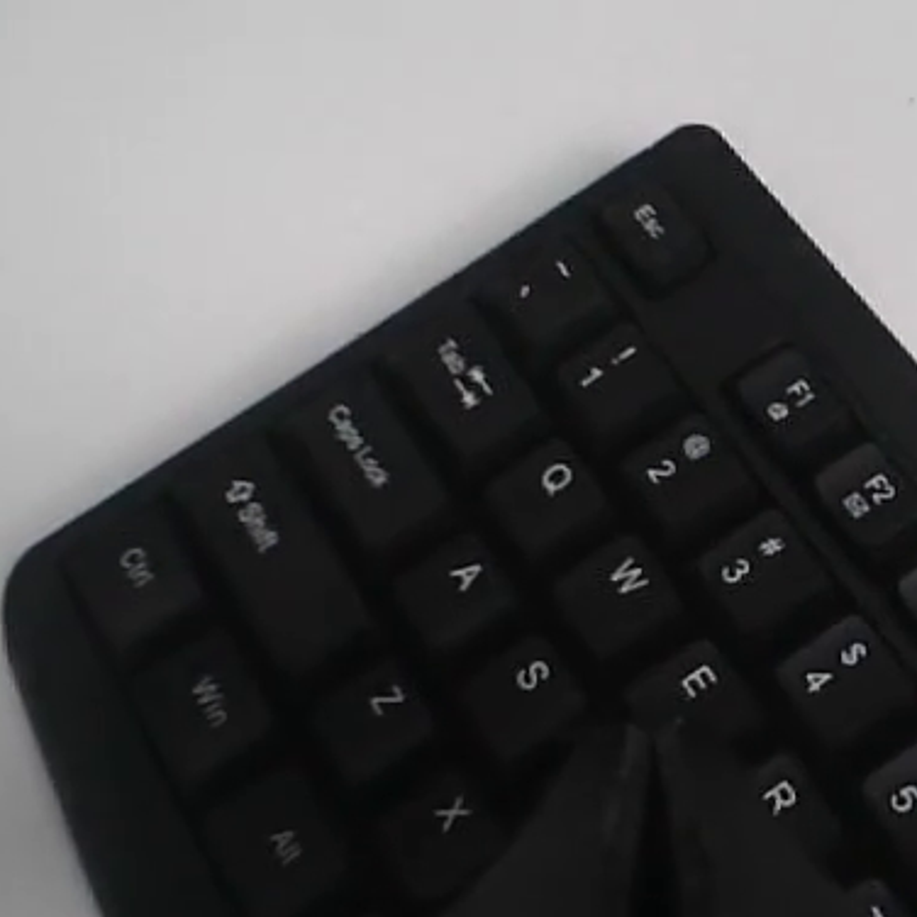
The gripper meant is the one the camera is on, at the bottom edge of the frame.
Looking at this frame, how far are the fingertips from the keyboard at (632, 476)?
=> 2.7 in.
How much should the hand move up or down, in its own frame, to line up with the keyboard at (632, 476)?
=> 0.8 in up.
